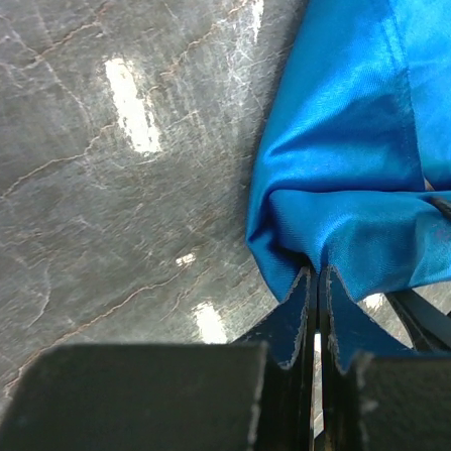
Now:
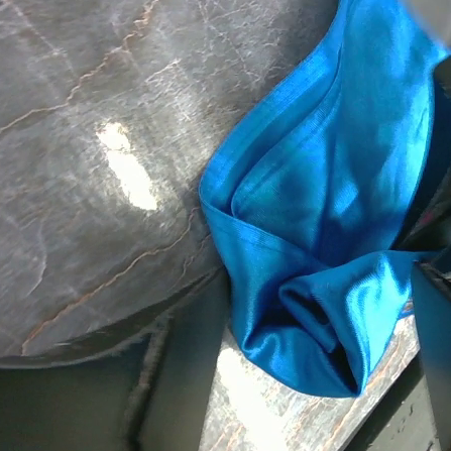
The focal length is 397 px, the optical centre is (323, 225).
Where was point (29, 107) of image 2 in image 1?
[49, 157]
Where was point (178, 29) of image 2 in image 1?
[202, 80]
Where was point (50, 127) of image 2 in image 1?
[67, 175]
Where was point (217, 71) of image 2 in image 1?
[235, 119]
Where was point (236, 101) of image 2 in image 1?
[249, 147]
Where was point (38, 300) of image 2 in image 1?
[38, 330]
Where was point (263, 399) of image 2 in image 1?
hidden
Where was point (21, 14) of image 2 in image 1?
[52, 71]
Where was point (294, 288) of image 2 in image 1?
moved
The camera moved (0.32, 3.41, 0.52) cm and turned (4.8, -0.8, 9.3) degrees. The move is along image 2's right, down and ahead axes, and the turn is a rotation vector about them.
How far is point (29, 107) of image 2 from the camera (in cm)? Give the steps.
Same point in image 1: (49, 157)
Lens distortion: too large to triangulate
Estimated depth ≈ 10.4 cm
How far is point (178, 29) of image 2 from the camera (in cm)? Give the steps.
Same point in image 1: (202, 80)
Lens distortion: small
Without the rotation = (202, 80) rotated by (-4.8, 0.8, -9.3) degrees = (192, 137)
Parallax in y = 137 − 29 = 108 px
Pixels from centre = 137 − 225 = -88 px
Depth = (focal length × move down − pixels from centre × move ahead) ÷ parallax = (397 × 3.41 − (-88) × 0.52) ÷ 108 = (1353.77 − (-45.76)) ÷ 108 = 1399.53 ÷ 108 = 13.0 cm
